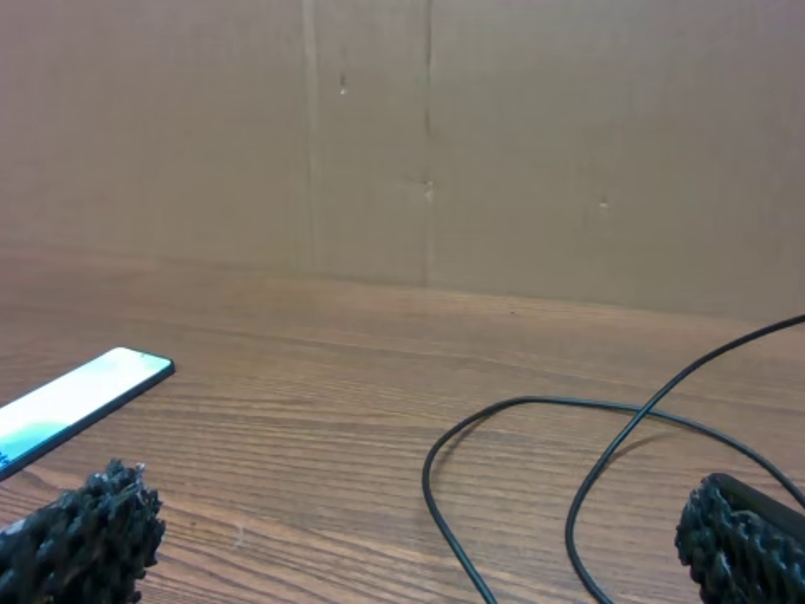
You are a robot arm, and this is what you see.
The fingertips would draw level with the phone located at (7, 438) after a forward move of 23 cm.
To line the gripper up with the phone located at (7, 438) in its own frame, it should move 31 cm left and 18 cm down.
